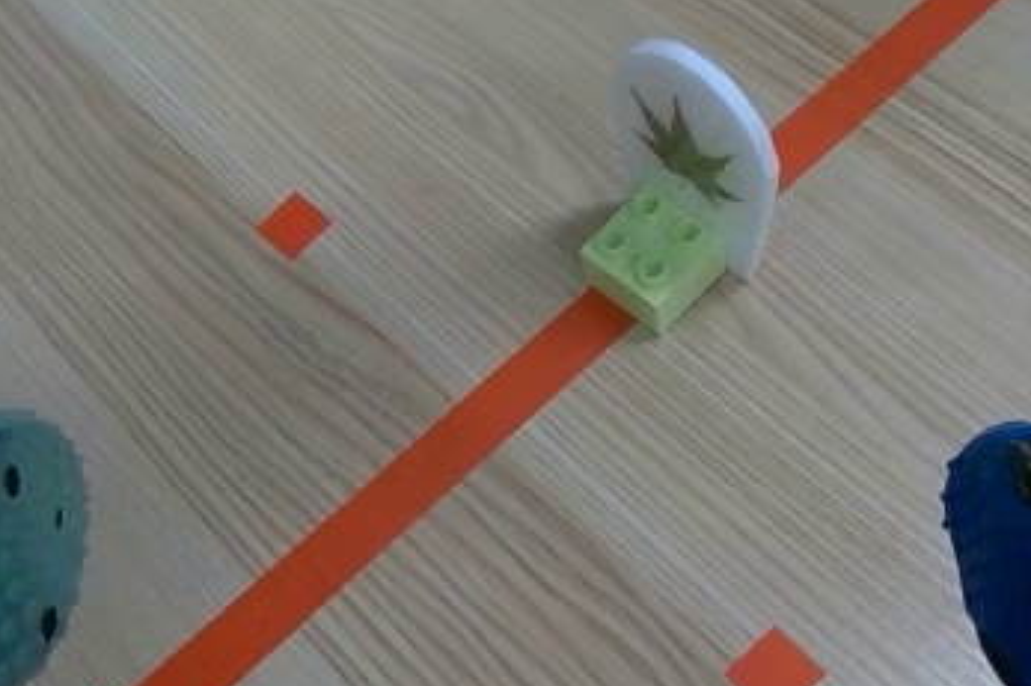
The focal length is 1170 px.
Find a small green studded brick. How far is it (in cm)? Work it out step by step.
Location: (655, 259)
Edges: (612, 217), (696, 297)
Size in the image = sqrt((696 - 612)^2 + (297 - 217)^2) = 116 px
Physical size: about 3.6 cm
Depth = focal length * physical size / size in the image = 1170 * 3.6 / 116 = 36.3 cm
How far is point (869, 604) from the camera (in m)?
0.324
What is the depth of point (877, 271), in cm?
37.0
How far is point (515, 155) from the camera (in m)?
0.399
